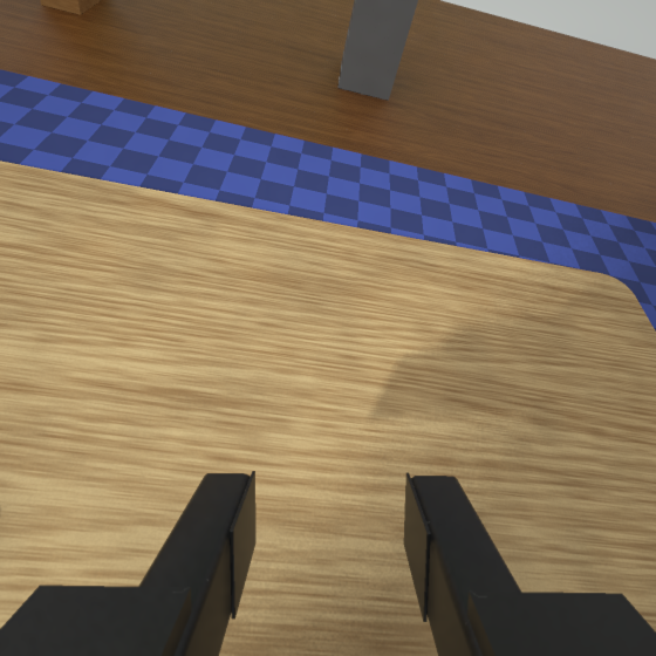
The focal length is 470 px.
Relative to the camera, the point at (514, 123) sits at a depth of 2.39 meters.
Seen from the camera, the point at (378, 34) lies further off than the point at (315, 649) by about 1.91 meters.
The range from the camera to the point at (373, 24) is 2.01 meters.
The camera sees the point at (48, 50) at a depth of 1.88 meters.
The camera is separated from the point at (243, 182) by 0.28 meters.
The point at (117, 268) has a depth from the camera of 0.21 meters.
